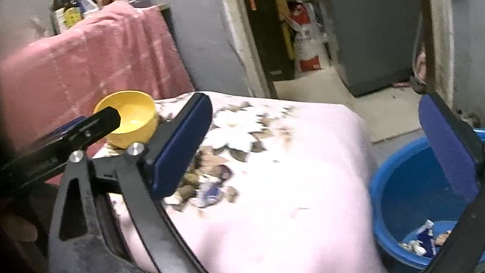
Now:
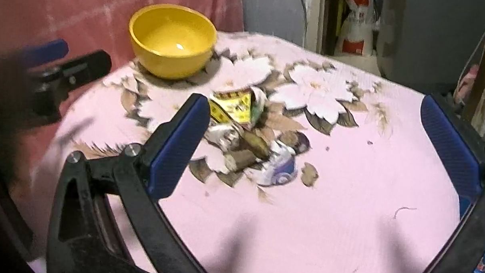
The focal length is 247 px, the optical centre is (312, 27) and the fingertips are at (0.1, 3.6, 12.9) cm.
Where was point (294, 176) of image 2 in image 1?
[221, 196]
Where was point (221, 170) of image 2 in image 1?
[174, 202]
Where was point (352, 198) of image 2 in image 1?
[260, 206]
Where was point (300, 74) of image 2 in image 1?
[221, 119]
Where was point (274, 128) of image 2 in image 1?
[208, 166]
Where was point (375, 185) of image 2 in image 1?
[278, 193]
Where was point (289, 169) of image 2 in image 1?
[214, 193]
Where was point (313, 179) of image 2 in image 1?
[233, 197]
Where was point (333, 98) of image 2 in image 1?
[245, 132]
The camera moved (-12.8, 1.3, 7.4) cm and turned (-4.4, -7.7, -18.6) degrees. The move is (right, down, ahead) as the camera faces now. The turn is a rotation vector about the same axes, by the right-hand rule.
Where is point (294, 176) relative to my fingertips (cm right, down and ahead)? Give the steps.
Same point in image 1: (221, 196)
Lens distortion: too large to triangulate
Estimated depth ≈ 20.8 cm
Right of the camera ≈ -1.7 cm
Down from the camera ≈ 14.5 cm
Offset = (right, down, depth) - fingertips = (-1.7, 14.5, 20.8) - (0.1, 3.6, 12.9) = (-1.8, 10.9, 7.9) cm
If I closed now, would that point be between the fingertips? no
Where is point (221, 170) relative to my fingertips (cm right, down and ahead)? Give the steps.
Same point in image 1: (174, 202)
Lens distortion: too large to triangulate
Estimated depth ≈ 19.8 cm
Right of the camera ≈ -8.8 cm
Down from the camera ≈ 13.9 cm
Offset = (right, down, depth) - fingertips = (-8.8, 13.9, 19.8) - (0.1, 3.6, 12.9) = (-8.9, 10.3, 6.9) cm
If I closed now, would that point be between the fingertips? no
